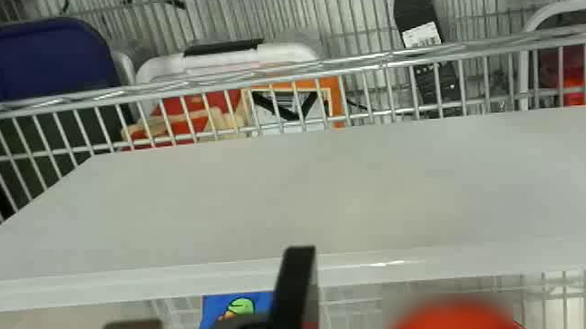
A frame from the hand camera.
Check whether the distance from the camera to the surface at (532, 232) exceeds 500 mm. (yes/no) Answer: No
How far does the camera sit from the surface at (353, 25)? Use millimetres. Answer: 1305 mm
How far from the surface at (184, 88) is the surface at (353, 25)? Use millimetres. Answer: 735 mm
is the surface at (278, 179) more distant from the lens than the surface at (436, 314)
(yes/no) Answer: No
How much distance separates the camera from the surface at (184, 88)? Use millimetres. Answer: 631 mm
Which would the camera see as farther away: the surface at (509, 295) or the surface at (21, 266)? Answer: The surface at (509, 295)
